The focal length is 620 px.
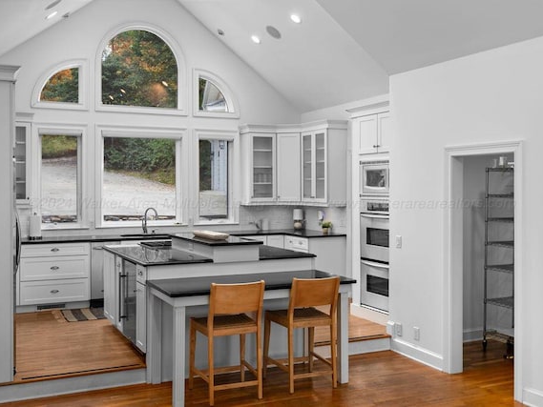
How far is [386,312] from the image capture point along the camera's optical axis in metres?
6.86

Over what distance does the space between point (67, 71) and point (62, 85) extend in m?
0.20

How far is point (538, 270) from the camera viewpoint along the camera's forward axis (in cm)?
473

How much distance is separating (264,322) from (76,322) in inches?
105

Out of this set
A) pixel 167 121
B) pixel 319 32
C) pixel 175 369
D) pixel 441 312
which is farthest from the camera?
pixel 167 121

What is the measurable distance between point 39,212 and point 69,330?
2.12 meters

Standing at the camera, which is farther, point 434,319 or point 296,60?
point 296,60

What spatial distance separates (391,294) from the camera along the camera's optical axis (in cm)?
641

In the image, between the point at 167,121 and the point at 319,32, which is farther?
the point at 167,121

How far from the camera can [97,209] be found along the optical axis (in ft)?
28.1

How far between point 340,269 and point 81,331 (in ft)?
11.8

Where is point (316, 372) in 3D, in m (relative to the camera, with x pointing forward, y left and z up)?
(5.48, -0.40, -1.49)

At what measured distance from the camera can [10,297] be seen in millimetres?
4916

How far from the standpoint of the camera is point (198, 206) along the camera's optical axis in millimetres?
9273

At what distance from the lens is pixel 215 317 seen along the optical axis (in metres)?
5.06

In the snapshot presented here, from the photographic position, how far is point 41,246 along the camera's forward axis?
7724 mm

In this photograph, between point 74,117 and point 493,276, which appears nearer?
point 493,276

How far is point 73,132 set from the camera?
843 centimetres

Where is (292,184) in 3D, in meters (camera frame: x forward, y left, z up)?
(9.22, -0.31, 0.28)

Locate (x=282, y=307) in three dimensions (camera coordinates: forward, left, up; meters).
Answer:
(5.70, -0.11, -0.96)

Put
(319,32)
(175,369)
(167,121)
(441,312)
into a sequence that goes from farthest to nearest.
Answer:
(167,121) → (319,32) → (441,312) → (175,369)

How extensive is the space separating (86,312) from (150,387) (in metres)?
2.85

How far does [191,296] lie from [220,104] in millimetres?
5187
